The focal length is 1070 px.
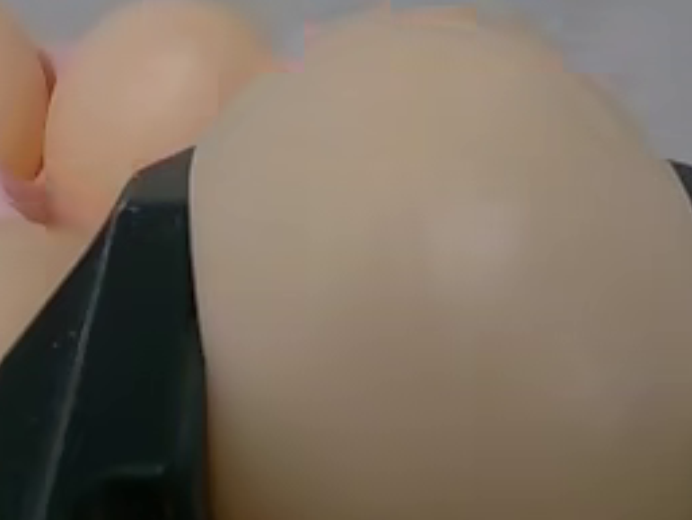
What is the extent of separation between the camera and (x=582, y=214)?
6.6 centimetres

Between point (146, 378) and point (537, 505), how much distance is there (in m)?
0.02

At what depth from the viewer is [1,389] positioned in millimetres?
66

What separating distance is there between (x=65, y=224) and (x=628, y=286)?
0.317 ft

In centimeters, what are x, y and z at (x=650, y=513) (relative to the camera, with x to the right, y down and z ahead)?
(1.8, 1.5, 6.6)

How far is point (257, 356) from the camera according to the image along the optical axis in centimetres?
6.6

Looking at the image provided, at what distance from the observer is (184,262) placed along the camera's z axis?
74 mm

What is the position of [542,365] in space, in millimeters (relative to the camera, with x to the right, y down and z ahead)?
(11, 6, 63)

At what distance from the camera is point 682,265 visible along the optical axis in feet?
0.23

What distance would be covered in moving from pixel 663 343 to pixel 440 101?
20 millimetres

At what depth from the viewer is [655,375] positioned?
0.216 ft

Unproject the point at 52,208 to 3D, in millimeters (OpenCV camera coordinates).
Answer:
(-41, -7, 146)

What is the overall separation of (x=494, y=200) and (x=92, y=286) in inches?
1.15

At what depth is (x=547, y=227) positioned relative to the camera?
0.07 metres

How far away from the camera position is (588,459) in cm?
6.4

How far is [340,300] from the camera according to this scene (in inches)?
2.53
